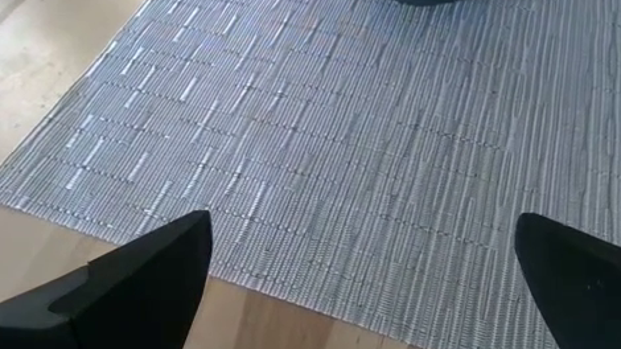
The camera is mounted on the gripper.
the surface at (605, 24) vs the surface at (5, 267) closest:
the surface at (5, 267)
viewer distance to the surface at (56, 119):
0.26 meters
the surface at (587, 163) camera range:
0.21 meters
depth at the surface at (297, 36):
0.27 meters
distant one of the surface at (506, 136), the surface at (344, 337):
the surface at (506, 136)
